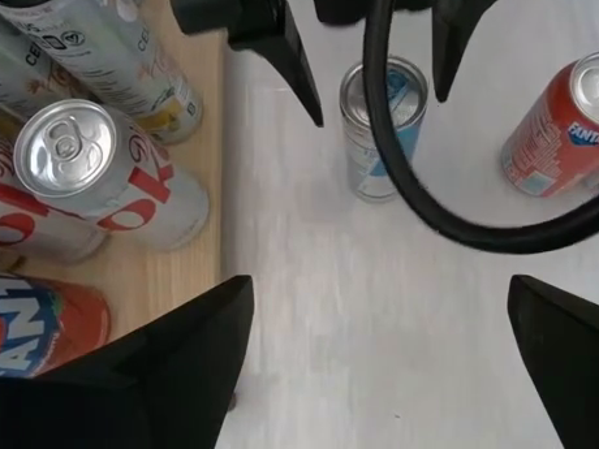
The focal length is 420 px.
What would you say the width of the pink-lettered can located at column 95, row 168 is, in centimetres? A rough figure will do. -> 6 cm
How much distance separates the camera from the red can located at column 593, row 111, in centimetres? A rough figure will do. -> 25 cm
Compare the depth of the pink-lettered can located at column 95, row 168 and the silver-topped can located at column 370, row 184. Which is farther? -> The silver-topped can
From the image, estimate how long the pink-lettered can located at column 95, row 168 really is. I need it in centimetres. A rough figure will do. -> 12 cm
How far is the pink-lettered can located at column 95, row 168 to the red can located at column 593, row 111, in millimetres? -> 279 mm
